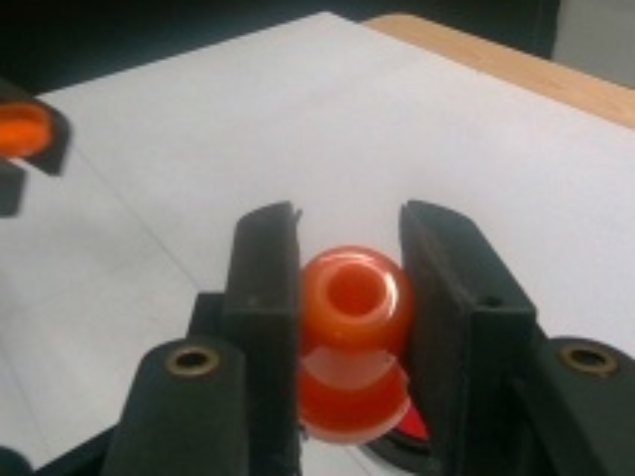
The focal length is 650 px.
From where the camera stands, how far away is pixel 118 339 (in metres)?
0.295

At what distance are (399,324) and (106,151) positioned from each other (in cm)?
38.1

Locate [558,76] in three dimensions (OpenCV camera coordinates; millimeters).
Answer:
(199, -134, 542)

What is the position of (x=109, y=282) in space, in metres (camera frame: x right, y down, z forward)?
(-0.105, 0.023, 0.326)

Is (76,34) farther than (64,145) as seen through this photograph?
Yes

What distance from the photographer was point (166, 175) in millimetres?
406

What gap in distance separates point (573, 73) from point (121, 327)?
430mm

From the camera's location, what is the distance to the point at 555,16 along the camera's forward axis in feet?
5.435

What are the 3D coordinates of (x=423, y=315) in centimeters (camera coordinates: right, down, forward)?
(1.4, 1.0, 8.8)

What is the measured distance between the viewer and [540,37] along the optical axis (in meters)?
1.618

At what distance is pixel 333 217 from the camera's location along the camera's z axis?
0.365 metres

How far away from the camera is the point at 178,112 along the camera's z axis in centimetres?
47.5

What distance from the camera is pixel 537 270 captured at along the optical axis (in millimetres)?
322

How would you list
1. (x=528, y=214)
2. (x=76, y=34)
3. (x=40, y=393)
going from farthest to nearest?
1. (x=76, y=34)
2. (x=528, y=214)
3. (x=40, y=393)

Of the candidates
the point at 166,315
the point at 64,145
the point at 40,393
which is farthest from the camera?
the point at 166,315

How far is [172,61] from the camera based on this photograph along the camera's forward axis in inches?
21.54

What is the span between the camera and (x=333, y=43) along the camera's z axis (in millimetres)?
567

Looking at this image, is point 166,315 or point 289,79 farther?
point 289,79

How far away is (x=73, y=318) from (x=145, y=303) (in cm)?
3.4

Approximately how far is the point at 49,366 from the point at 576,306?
0.779 feet

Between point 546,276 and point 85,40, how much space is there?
593 millimetres

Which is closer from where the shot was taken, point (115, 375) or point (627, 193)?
point (115, 375)

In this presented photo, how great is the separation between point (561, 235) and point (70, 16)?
22.87 inches
